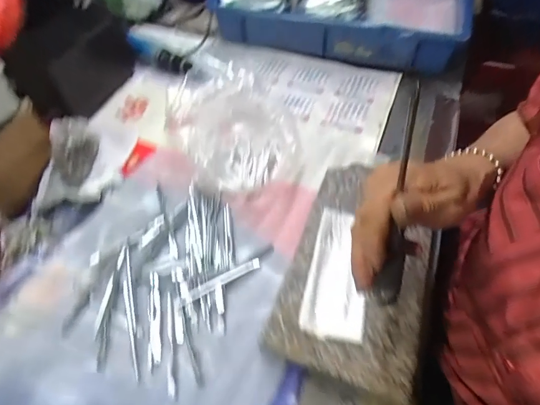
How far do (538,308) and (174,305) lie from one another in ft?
1.030

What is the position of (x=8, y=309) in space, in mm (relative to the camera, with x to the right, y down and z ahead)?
(-289, 118, 388)

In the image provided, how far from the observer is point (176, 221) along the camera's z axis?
17.16 inches

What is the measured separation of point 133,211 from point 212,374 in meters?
0.227

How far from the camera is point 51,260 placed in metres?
0.425

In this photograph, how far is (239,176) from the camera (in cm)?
46.6

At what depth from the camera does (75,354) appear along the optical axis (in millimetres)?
357

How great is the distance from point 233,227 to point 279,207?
0.062 metres

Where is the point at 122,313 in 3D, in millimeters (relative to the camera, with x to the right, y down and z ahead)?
(-157, 118, 374)

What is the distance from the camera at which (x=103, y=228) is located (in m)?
0.436

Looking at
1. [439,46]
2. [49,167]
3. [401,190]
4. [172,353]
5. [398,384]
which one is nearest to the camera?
[401,190]

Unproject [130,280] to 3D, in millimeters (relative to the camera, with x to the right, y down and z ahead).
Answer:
(-156, 88, 394)

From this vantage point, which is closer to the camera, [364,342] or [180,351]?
[364,342]

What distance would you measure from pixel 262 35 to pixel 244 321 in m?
0.472

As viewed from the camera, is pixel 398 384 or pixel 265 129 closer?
pixel 398 384

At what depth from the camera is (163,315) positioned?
1.216 feet

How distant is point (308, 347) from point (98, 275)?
0.247 meters

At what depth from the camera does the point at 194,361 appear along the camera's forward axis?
0.342 m

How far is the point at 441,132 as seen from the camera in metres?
0.517

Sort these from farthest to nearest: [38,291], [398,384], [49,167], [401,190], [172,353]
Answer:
[49,167], [38,291], [172,353], [398,384], [401,190]

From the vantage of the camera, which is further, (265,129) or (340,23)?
(340,23)

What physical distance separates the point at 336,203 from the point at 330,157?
111mm

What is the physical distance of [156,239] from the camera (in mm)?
416
